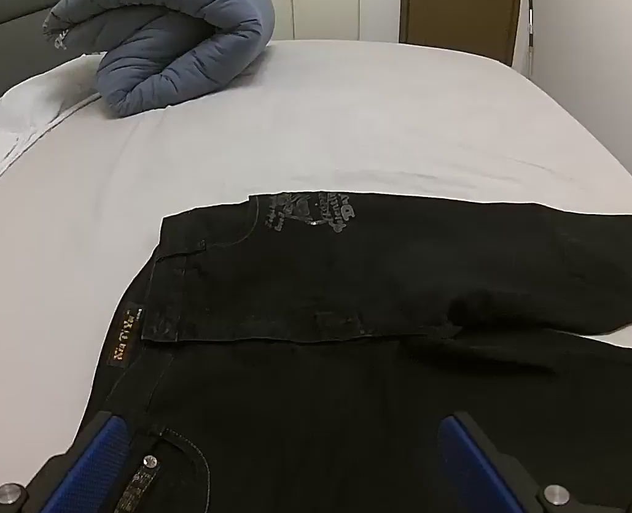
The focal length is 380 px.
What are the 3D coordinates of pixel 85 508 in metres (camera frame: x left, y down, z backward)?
(0.059, 0.065, -0.068)

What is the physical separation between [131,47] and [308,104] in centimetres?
54.0

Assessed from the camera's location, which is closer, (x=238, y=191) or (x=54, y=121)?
(x=238, y=191)

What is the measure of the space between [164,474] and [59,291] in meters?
0.275

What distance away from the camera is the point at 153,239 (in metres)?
0.432

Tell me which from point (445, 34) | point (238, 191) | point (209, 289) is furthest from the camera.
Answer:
point (445, 34)

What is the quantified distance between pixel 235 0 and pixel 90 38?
1.451 ft

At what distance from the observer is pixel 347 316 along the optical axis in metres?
0.331

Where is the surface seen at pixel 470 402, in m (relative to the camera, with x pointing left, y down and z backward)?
(-0.126, 0.112, -0.268)

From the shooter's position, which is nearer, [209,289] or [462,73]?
[209,289]

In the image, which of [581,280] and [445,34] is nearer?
[581,280]

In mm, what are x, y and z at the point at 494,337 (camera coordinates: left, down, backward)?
(-163, 68, -310)

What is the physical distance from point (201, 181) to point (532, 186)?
50.3 cm

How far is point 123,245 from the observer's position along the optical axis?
42.8 centimetres

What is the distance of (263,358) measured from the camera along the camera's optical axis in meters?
0.300

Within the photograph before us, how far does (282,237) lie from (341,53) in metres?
1.052

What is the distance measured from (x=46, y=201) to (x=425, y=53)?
4.315ft

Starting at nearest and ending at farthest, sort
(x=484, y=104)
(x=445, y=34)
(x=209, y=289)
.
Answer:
1. (x=209, y=289)
2. (x=484, y=104)
3. (x=445, y=34)

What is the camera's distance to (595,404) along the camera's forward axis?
0.833ft

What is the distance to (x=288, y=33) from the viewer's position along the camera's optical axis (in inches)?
95.61

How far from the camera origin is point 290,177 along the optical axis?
1.711ft

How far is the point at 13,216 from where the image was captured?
20.12 inches

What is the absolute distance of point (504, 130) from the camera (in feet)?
2.251
